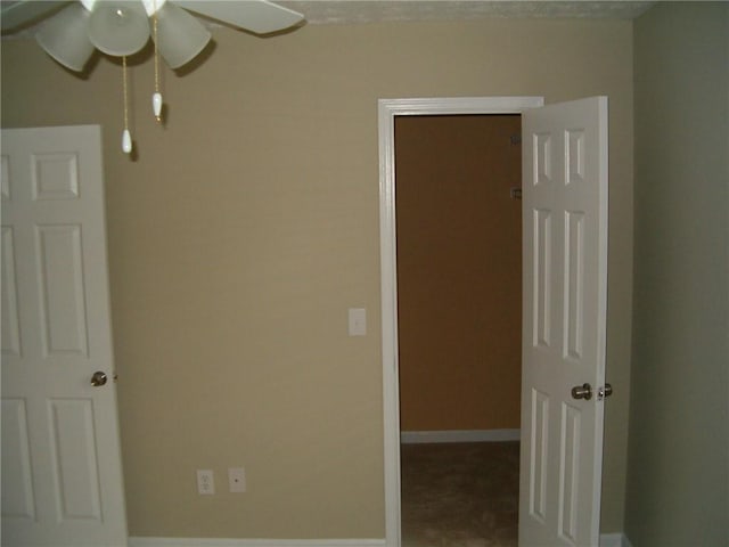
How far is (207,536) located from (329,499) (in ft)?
2.07

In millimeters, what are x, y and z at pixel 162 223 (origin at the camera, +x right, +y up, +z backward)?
(-946, 232, -2619)

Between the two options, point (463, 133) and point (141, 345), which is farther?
point (463, 133)

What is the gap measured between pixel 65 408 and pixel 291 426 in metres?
1.05

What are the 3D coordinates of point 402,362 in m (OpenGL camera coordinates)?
(0.27, -0.63, -3.95)

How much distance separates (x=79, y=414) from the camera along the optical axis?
8.59ft

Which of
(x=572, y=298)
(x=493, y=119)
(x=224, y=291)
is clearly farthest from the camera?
(x=493, y=119)

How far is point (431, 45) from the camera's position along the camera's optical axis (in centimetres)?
250

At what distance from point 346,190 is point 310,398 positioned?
100cm

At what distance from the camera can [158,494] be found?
274 centimetres

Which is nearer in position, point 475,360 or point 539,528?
point 539,528

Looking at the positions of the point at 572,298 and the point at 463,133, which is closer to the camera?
the point at 572,298

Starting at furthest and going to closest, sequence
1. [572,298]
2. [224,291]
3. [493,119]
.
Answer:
[493,119]
[224,291]
[572,298]

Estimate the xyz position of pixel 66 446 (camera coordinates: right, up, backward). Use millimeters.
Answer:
(-1408, -816, -2645)

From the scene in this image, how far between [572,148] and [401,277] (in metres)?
1.83

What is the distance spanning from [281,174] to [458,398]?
7.22 feet

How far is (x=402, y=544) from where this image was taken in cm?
282

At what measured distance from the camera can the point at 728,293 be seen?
6.00 ft

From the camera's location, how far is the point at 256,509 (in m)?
2.73

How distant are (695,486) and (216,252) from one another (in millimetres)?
2169

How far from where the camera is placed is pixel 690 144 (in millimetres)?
2045

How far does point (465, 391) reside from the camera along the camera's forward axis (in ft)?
13.0

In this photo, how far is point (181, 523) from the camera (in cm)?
274
